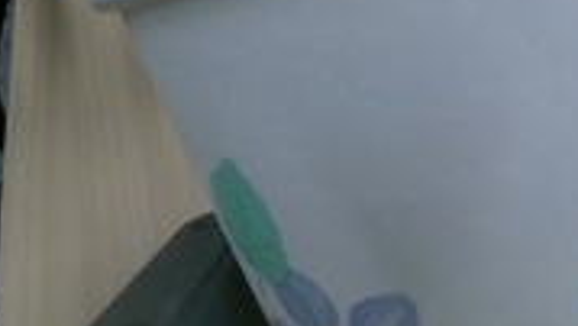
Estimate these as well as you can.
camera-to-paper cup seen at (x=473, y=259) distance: 5.6 centimeters.
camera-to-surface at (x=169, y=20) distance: 6.0 centimeters.
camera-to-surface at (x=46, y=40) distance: 27.0 centimeters.
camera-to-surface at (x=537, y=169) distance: 5.3 centimeters.
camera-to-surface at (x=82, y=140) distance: 23.7 centimeters.
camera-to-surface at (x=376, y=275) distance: 6.0 centimeters.
